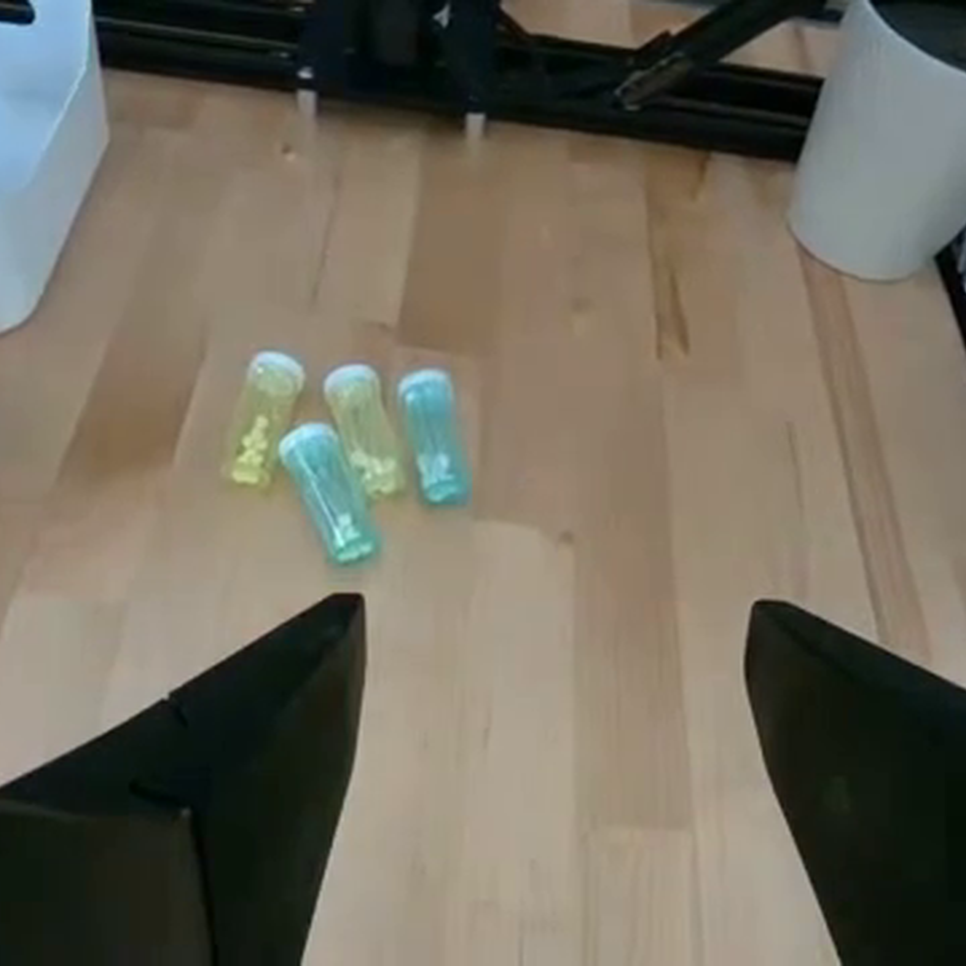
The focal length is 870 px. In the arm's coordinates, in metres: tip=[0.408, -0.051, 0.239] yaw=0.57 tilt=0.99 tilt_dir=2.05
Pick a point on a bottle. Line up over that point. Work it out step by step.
Bottle: at (350, 385)
Where the gripper would land: (418, 951)
Offset right in the image: about -0.044 m
Offset up in the image: about 0.232 m
Image right, in the arm's axes = (cos(yaw), sin(yaw)) = (cos(0.57), sin(0.57)) = (0.842, 0.540)
Image up, in the arm's axes = (-sin(yaw), cos(yaw)) = (-0.540, 0.842)
Move = offset right * image right + offset up * image up = -0.044 * (0.842, 0.540) + 0.232 * (-0.540, 0.842) = (-0.162, 0.172) m
New position = tip + move = (0.408, -0.051) + (-0.162, 0.172) = (0.246, 0.121) m
Distance to move = sqrt((-0.162)^2 + 0.172^2) = 0.236 m
Lined up before the move (within 0.02 m)? 0.236 >= 0.02, so no
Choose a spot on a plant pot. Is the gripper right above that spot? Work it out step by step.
Plant pot: at (921, 135)
Where the gripper would land: (418, 951)
Offset right in the image: about 0.236 m
Offset up in the image: about 0.358 m
Image right, in the arm's axes = (cos(yaw), sin(yaw)) = (cos(0.57), sin(0.57)) = (0.842, 0.540)
Image up, in the arm's axes = (-sin(yaw), cos(yaw)) = (-0.540, 0.842)
Move = offset right * image right + offset up * image up = 0.236 * (0.842, 0.540) + 0.358 * (-0.540, 0.842) = (0.005, 0.429) m
New position = tip + move = (0.408, -0.051) + (0.005, 0.429) = (0.413, 0.378) m
Distance to move = sqrt(0.005^2 + 0.429^2) = 0.429 m
Lined up (within 0.02 m)? 0.429 >= 0.02, so no
